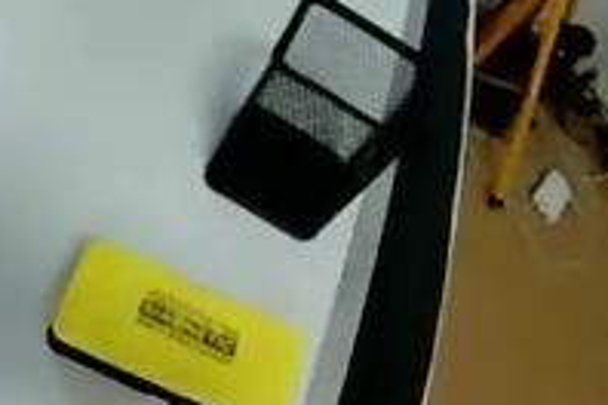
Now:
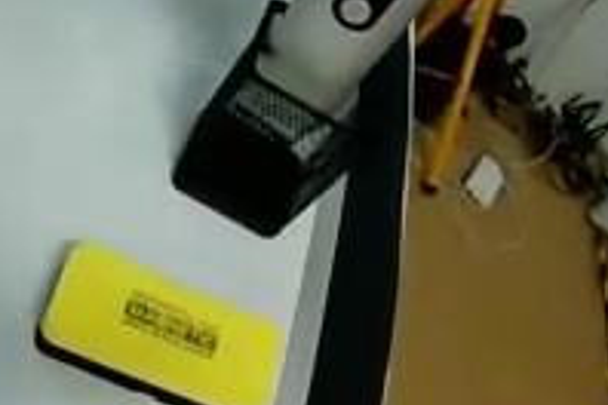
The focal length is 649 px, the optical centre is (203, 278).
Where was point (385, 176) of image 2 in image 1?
[434, 183]
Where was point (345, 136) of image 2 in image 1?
[378, 136]
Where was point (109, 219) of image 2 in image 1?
[132, 217]
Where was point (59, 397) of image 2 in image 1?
[73, 398]
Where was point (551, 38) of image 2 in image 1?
out of view
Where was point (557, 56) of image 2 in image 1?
out of view
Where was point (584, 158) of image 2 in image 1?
out of view
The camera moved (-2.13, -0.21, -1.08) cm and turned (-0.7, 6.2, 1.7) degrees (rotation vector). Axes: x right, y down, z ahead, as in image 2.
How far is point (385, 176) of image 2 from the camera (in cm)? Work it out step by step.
Same point in image 1: (434, 183)
Lens distortion: too large to triangulate
Estimated depth ≈ 46.3 cm
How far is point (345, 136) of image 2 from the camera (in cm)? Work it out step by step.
Same point in image 1: (378, 136)
Lens distortion: too large to triangulate
Estimated depth ≈ 30.4 cm
